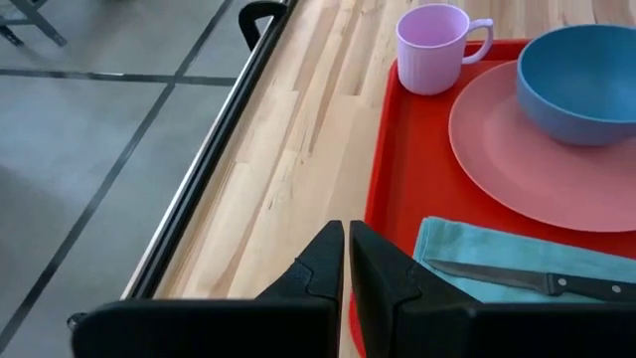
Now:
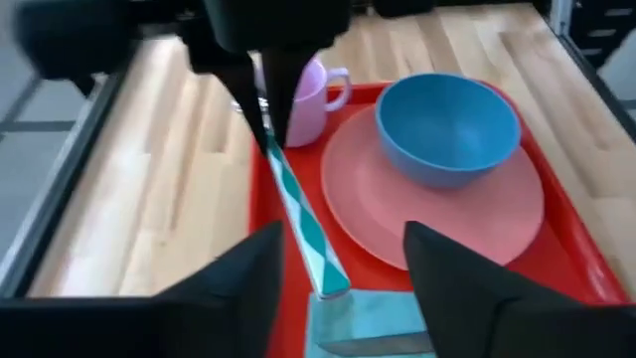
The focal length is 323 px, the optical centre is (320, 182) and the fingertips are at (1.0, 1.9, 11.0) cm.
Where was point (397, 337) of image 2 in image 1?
[501, 270]
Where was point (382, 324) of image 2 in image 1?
[487, 256]
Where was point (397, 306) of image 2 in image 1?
[506, 245]
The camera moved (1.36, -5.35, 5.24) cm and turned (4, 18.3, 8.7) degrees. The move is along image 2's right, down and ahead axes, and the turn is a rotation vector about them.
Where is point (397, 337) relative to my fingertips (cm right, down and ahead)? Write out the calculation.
Match in image 1: (501, 270)
Lens distortion: small
Corrected for the turn = (501, 270) rotated by (-4, -18.3, -8.7) degrees = (396, 264)
Parallax in y = 264 - 337 = -73 px
Pixels from centre = 264 - 182 = 82 px
Depth = (focal length * move down - pixels from centre * move ahead) / parallax = (323 * (-5.35) - 82 * 5.24) / (-73) = (-1728.05 - 429.68) / (-73) = -2157.73 / (-73) = 29.6 cm
Right of the camera: about 7.2 cm
Down from the camera: about 14.4 cm
Offset = (right, down, depth) - fingertips = (7.2, 14.4, 29.6) - (1.0, 1.9, 11.0) = (6.2, 12.5, 18.6) cm
Between the fingers? no
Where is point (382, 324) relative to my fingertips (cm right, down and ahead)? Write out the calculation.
Match in image 1: (487, 256)
Lens distortion: small
Corrected for the turn = (487, 256) rotated by (-4, -18.3, -8.7) degrees = (383, 254)
Parallax in y = 254 - 324 = -70 px
Pixels from centre = 254 - 182 = 72 px
Depth = (focal length * move down - pixels from centre * move ahead) / parallax = (323 * (-5.35) - 72 * 5.24) / (-70) = (-1728.05 - 377.28) / (-70) = -2105.33 / (-70) = 30.1 cm
Right of the camera: about 5.8 cm
Down from the camera: about 13.4 cm
Offset = (right, down, depth) - fingertips = (5.8, 13.4, 30.1) - (1.0, 1.9, 11.0) = (4.8, 11.5, 19.1) cm
Between the fingers? no
